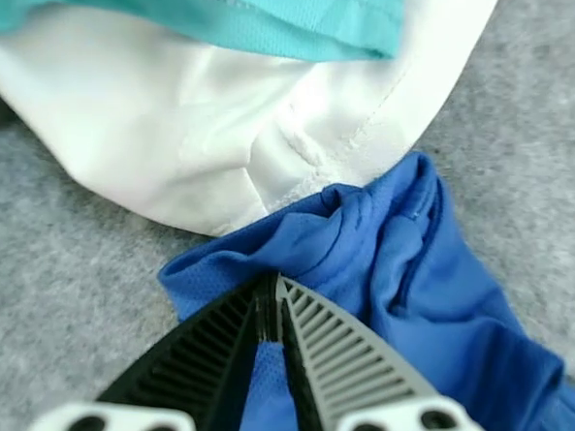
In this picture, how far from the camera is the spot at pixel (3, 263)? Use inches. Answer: 4.9
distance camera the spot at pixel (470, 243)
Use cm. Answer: 14.5
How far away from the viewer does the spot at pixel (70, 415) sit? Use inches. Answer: 2.8
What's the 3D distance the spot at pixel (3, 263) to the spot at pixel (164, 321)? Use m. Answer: 0.048
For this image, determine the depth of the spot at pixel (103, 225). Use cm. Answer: 12.8
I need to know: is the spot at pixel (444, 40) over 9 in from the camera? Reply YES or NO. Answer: NO
